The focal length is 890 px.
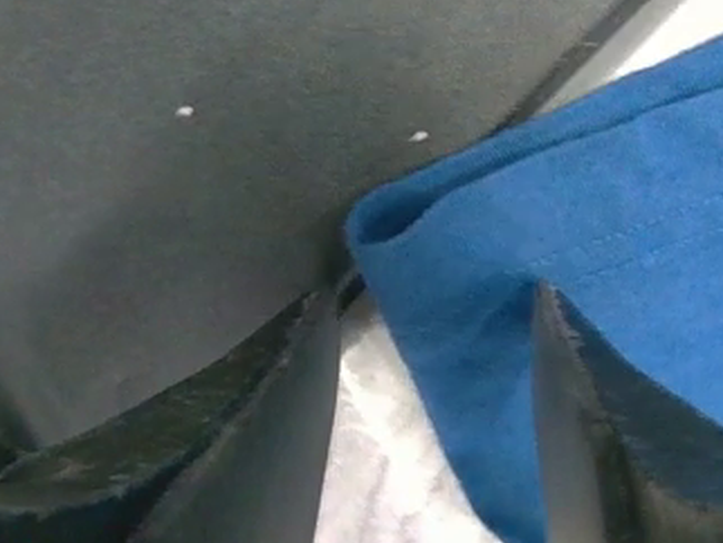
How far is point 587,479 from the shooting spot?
0.258 feet

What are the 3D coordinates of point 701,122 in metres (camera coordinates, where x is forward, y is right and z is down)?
(0.135, 0.055, -0.024)

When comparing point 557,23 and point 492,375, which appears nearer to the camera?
point 557,23

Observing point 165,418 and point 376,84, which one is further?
point 376,84

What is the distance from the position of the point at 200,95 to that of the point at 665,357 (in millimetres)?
91

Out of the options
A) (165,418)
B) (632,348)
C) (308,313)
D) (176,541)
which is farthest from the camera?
(632,348)

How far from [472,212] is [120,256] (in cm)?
5.8

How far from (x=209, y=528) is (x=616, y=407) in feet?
0.137

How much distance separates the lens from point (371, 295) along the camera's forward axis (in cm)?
15.3

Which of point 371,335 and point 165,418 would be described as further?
point 371,335

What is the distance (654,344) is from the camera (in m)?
0.154

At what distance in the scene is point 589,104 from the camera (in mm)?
135

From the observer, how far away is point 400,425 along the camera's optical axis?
164 millimetres

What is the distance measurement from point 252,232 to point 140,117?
0.025m

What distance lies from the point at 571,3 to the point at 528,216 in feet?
0.114

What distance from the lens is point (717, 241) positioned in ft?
0.473

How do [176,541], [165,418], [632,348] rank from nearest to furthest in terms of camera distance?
1. [176,541]
2. [165,418]
3. [632,348]

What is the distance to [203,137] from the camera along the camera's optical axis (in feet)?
0.458

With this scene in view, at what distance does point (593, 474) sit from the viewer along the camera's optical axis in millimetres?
77

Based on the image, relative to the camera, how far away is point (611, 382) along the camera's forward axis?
0.098 meters

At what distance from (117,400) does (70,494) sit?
0.317ft

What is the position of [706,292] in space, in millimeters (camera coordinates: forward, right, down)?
(148, 60, 4)

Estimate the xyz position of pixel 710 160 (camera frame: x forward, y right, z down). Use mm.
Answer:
(138, 57, -18)
